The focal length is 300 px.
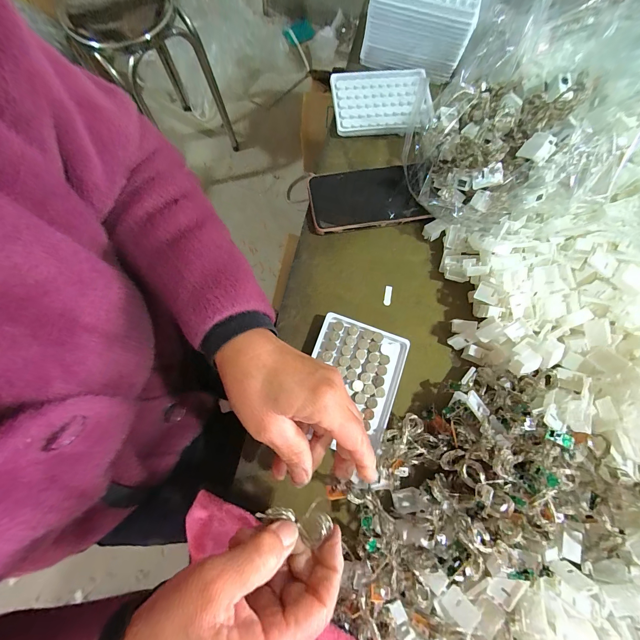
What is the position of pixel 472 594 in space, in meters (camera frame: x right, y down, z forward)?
(0.132, 0.239, 0.261)

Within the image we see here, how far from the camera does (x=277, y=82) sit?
1.30 meters

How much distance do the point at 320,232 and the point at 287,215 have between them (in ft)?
2.94

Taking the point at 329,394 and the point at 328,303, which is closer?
the point at 329,394

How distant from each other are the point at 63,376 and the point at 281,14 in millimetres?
1762

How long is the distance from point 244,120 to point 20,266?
1370mm

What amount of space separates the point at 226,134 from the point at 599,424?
1397 millimetres

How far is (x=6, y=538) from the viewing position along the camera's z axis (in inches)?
6.77

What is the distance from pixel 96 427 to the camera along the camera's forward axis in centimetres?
22.8

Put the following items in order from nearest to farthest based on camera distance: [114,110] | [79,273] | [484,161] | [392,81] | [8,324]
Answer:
[8,324] → [79,273] → [114,110] → [484,161] → [392,81]

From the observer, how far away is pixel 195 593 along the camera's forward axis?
169mm

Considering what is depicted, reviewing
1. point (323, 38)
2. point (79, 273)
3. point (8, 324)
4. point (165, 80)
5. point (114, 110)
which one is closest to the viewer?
point (8, 324)

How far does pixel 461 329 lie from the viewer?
32.6 cm

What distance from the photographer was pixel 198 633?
0.528 ft

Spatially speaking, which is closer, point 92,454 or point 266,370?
point 266,370

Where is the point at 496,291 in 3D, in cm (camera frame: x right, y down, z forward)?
(18.4, -2.9, 31.3)

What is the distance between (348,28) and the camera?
1298 mm

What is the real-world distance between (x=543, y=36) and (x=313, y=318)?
445 millimetres

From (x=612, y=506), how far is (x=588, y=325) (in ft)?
0.54

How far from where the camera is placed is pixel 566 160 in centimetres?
29.9

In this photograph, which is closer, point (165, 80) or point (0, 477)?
point (0, 477)

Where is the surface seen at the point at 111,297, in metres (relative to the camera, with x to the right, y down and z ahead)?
(-0.155, -0.017, 0.223)

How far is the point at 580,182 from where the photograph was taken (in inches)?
12.09
